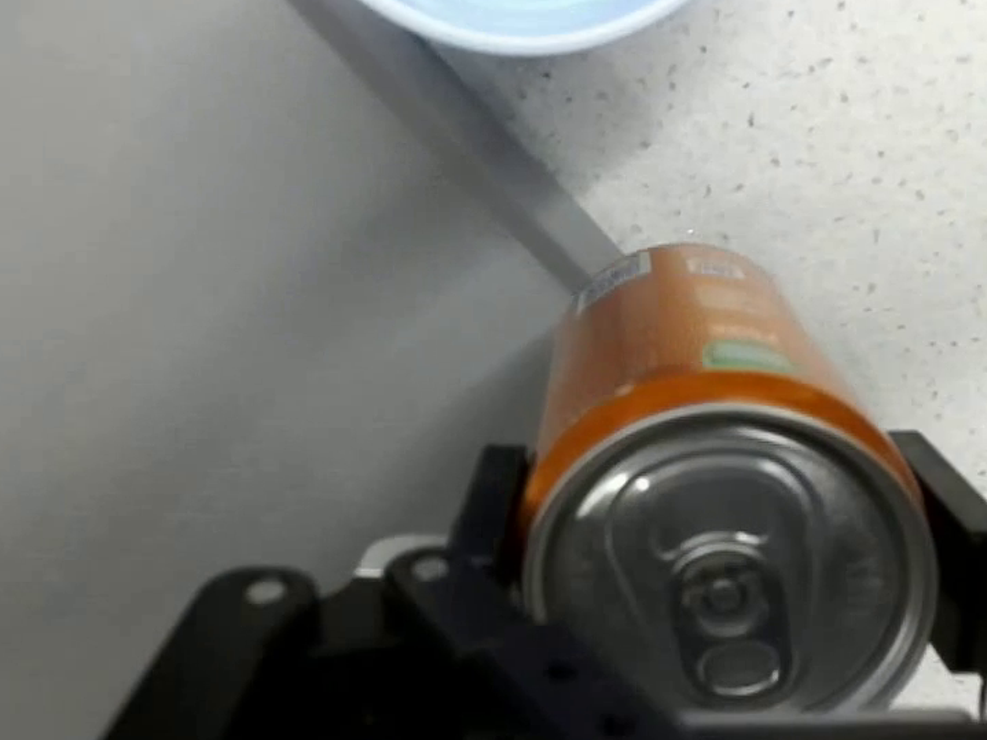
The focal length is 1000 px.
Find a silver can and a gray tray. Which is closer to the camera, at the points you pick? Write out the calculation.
Silver can: pixel (727, 557), depth ≈ 14.2 cm
Gray tray: pixel (110, 262), depth ≈ 29.5 cm
Comparison: 14.2 < 29.5
Closer: silver can
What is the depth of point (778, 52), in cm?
27.6
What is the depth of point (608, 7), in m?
0.17
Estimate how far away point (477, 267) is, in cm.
29.5
